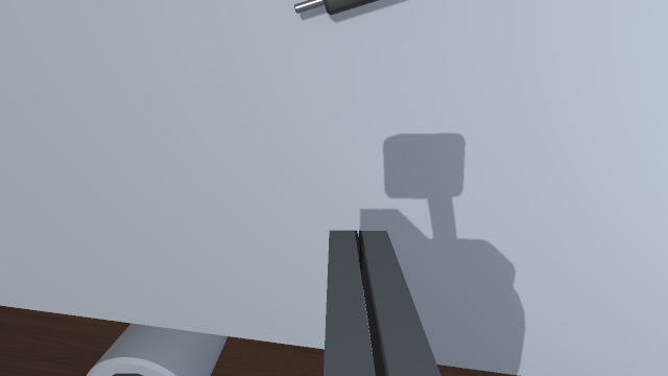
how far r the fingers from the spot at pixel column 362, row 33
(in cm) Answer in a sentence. The straight-line distance between the gripper tips and the spot at pixel column 362, row 33 is 12 centimeters.
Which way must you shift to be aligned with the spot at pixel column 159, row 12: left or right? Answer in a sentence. The spot at pixel column 159, row 12 is positioned to the gripper's left.
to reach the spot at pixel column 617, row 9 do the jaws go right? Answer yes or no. Yes.
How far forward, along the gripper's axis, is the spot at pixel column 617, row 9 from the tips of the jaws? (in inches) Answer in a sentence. The gripper's remaining advance to be level with the spot at pixel column 617, row 9 is 3 inches.
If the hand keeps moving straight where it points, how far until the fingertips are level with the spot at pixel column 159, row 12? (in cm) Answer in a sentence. The remaining forward travel before the fingers are even with the spot at pixel column 159, row 12 is 8 centimeters.
